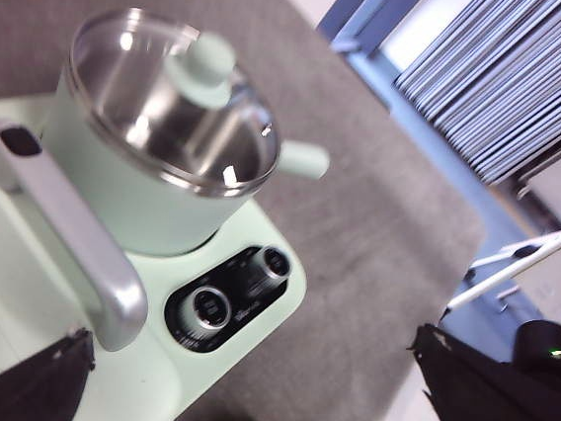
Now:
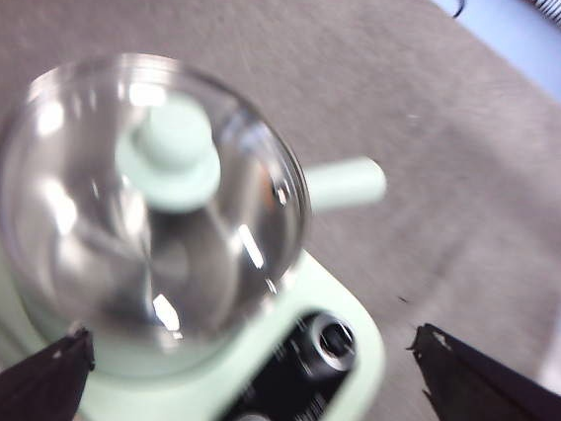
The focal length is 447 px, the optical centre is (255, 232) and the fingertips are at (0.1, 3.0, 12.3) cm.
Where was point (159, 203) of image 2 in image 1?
[186, 93]
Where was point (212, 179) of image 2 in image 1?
[222, 101]
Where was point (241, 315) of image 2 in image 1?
[214, 188]
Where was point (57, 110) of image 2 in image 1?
[130, 38]
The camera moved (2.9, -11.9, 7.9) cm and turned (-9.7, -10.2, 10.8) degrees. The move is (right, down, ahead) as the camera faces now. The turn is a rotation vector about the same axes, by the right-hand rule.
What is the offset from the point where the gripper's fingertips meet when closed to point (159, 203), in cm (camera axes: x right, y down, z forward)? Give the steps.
In image 1: (186, 93)
Lens distortion: small
With the camera's turn undone = (186, 93) rotated by (9.7, 10.2, -10.8) degrees = (231, 17)
Disparity in y = 17 - 203 = -186 px
Pixels from centre = 17 - 232 = -215 px
Depth = (focal length × move down - pixels from centre × move ahead) / disparity = (447 × (-11.9) - (-215) × 7.9) / (-186) = (-5319.3 - (-1698.5)) / (-186) = -3620.8 / (-186) = 19.5 cm
Right of the camera = (x - centre x) × depth / focal length = (159 - 255) × 19.5 / 447 = -4.2 cm
Down from the camera = (y - centre y) × depth / focal length = (203 - 232) × 19.5 / 447 = -1.3 cm
Offset = (right, down, depth) - fingertips = (-4.2, -1.3, 19.5) - (0.1, 3.0, 12.3) = (-4.3, -4.3, 7.2) cm
Would the fingertips close on that exact spot? no
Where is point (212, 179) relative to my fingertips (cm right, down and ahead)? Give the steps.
In image 1: (222, 101)
Lens distortion: small
With the camera's turn undone = (222, 101) rotated by (9.7, 10.2, -10.8) degrees = (269, 16)
Disparity in y = 16 - 179 = -163 px
Pixels from centre = 16 - 232 = -216 px
Depth = (focal length × move down - pixels from centre × move ahead) / disparity = (447 × (-11.9) - (-216) × 7.9) / (-163) = (-5319.3 - (-1706.4)) / (-163) = -3612.9 / (-163) = 22.2 cm
Right of the camera = (x - centre x) × depth / focal length = (212 - 255) × 22.2 / 447 = -2.1 cm
Down from the camera = (y - centre y) × depth / focal length = (179 - 232) × 22.2 / 447 = -2.6 cm
Offset = (right, down, depth) - fingertips = (-2.1, -2.6, 22.2) - (0.1, 3.0, 12.3) = (-2.2, -5.6, 9.9) cm
Would the fingertips close on that exact spot? no
